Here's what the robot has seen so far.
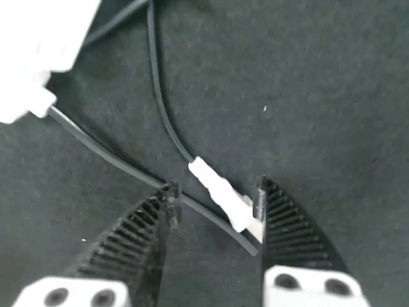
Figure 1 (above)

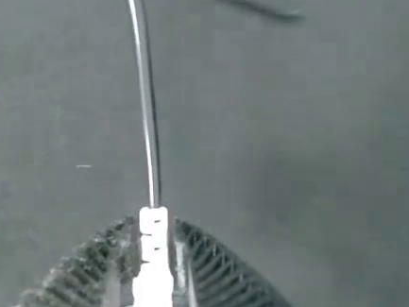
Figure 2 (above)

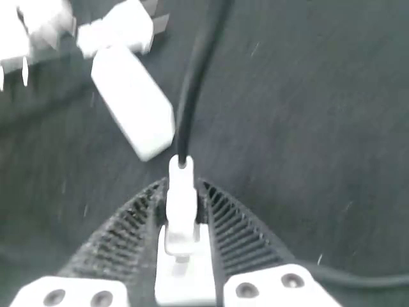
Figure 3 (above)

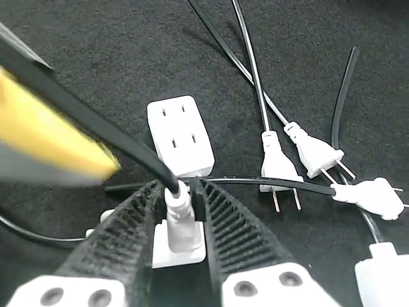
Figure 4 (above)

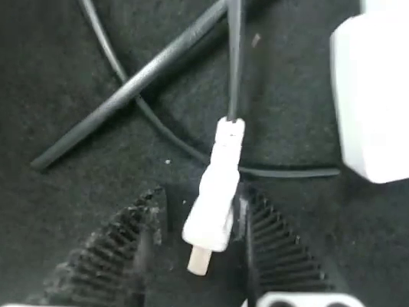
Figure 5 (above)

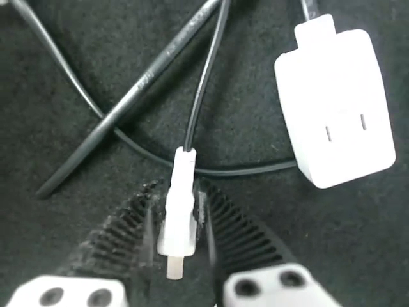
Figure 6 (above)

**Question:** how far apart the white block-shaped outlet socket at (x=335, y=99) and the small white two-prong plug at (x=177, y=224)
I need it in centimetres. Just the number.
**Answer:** 7.2

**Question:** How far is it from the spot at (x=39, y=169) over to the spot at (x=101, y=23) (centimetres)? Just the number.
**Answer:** 6.4

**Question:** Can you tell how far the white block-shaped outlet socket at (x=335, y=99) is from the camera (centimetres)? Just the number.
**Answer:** 9.4

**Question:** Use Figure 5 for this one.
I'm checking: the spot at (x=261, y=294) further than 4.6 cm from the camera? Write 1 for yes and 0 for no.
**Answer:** 1

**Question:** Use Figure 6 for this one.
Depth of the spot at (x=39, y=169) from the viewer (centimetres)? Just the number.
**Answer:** 12.0

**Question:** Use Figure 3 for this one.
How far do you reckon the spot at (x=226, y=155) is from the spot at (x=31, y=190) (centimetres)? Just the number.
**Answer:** 10.6

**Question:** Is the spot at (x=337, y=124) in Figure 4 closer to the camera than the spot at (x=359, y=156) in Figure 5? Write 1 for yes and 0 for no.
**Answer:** 0

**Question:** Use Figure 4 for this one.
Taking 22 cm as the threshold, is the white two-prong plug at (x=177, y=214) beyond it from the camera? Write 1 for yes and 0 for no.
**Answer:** 0

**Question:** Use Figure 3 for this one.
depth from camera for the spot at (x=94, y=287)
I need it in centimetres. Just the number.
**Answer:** 7.3

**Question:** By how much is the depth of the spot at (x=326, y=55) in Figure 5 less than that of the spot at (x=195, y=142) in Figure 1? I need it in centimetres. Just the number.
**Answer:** 2.7

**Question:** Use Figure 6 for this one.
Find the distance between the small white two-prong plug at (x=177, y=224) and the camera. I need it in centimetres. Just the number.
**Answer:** 11.4

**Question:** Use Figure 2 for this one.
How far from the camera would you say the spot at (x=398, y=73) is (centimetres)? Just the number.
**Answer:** 21.9

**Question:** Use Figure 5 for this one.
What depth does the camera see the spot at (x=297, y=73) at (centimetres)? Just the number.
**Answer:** 11.5

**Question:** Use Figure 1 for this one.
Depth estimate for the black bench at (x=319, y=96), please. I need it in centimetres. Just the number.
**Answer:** 12.9

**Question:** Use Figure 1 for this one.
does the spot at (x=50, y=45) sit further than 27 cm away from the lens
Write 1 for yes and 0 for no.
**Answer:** 0

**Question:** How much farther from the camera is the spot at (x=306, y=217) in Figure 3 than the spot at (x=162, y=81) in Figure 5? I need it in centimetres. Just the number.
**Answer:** 4.8

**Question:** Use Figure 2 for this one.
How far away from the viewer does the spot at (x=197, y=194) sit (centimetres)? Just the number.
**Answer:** 20.5

